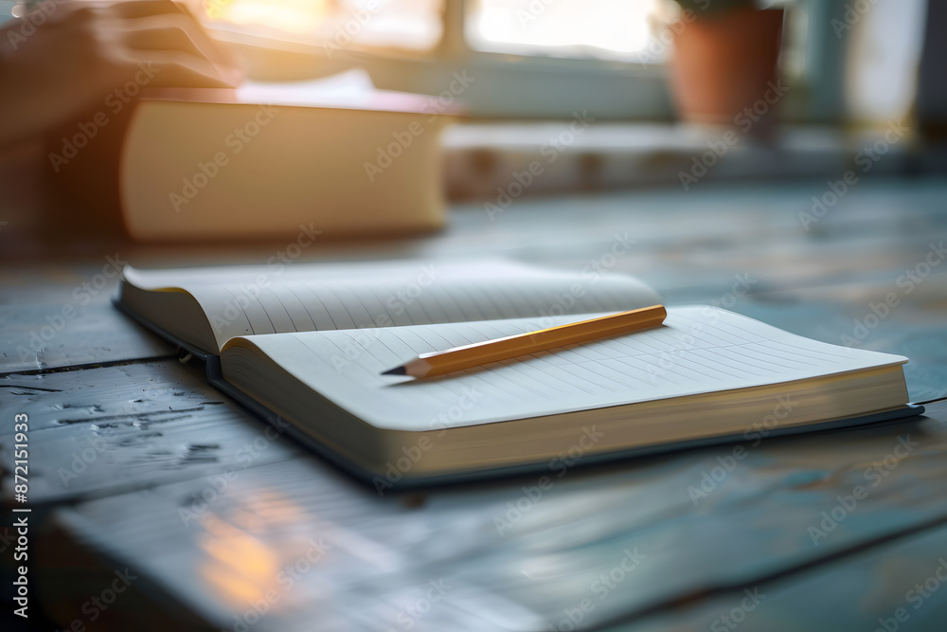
Operator: How far back from the lens is the yellow pencil near (x=529, y=342) (metres)?
Robot: Around 0.406 m.
Operator: I'd like the distance from the camera to the point at (x=791, y=394). (in metres)
Robot: The camera is 0.390 m from the point at (x=791, y=394).
Operator: Camera-to-open notebook near (x=497, y=404) range (metres)?
Robot: Roughly 0.368 m from the viewpoint.
Operator: Tell me the distance between the camera and the point at (x=612, y=296). (in metres)
Robot: 0.482 m.
Operator: What's the as-the-crow-flies distance from the yellow pencil near (x=529, y=342) to the open notebook near (x=497, y=404) (metres)?
Robot: Straight line: 0.042 m.
Operator: the depth at the point at (x=685, y=456) (metres)?
Robot: The point at (x=685, y=456) sits about 0.372 m away.
Operator: Give the depth of the point at (x=633, y=476) relative to the camera. (in metres)
Robot: Close to 0.362 m.
